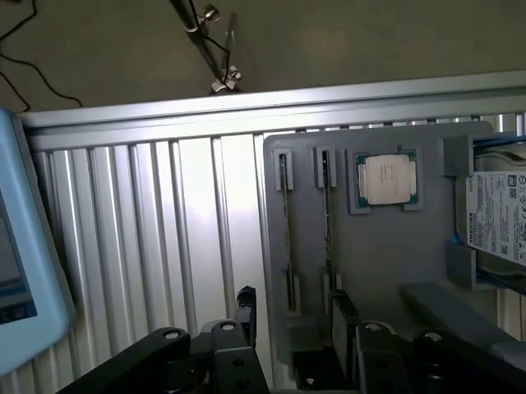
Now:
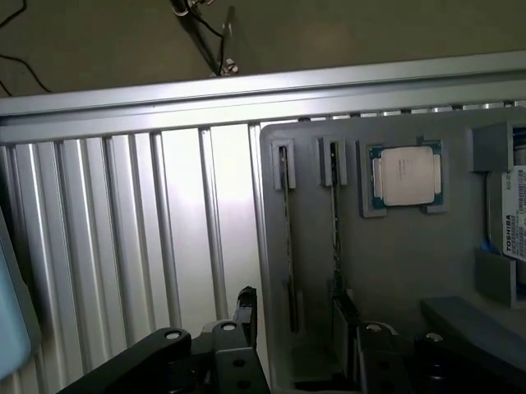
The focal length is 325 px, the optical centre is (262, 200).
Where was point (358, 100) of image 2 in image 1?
[347, 114]
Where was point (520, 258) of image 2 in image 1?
[479, 248]
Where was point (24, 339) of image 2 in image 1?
[64, 316]
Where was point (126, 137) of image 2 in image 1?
[148, 145]
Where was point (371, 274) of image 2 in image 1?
[358, 263]
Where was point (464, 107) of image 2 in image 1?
[437, 121]
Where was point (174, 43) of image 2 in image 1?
[179, 49]
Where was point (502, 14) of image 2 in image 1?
[494, 21]
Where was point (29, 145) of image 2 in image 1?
[65, 152]
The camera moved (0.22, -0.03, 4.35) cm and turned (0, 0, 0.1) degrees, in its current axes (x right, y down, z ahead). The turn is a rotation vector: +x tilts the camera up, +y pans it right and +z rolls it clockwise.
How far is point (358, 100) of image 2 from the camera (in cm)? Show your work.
In image 1: (347, 114)
Lens distortion: small
Without the rotation = (347, 114) rotated by (0, 0, -0.1) degrees = (347, 114)
Parallax in y = 114 - 100 = 14 px
Pixels from centre = 114 - 200 = -86 px
Depth = (focal length * move down - pixels from centre * move ahead) / parallax = (325 * (-0.03) - (-86) * 4.35) / 14 = (-9.75 - (-374.1)) / 14 = 364.35 / 14 = 26.0 cm
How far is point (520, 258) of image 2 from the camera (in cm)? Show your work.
In image 1: (479, 248)
Lens distortion: small
Without the rotation = (479, 248) rotated by (0, 0, -0.1) degrees = (479, 248)
Parallax in x = 479 - 520 = -41 px
Pixels from centre = 479 - 262 = 217 px
Depth = (focal length * move right - pixels from centre * move ahead) / parallax = (325 * 0.22 - 217 * 4.35) / (-41) = (71.5 - 943.95) / (-41) = -872.45 / (-41) = 21.3 cm
